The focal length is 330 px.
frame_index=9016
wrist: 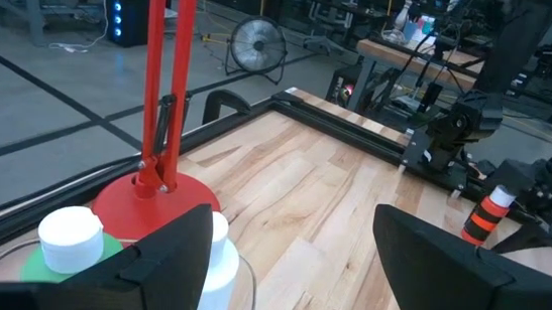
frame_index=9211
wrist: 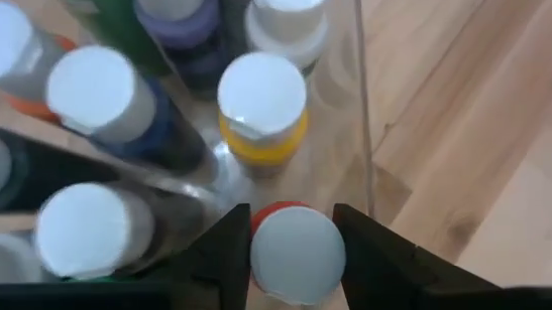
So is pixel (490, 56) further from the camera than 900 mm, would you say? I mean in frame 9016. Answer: No.
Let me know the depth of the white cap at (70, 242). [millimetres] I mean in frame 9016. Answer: 153
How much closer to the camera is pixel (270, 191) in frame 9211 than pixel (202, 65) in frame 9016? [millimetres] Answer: 3221
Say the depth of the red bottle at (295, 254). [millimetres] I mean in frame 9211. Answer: 89
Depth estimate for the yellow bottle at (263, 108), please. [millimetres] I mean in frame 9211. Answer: 97
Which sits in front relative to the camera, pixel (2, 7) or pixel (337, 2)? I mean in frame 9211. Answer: pixel (2, 7)
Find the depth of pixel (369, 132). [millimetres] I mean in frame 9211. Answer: 204
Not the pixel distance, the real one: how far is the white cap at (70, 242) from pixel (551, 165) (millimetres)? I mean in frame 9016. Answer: 566
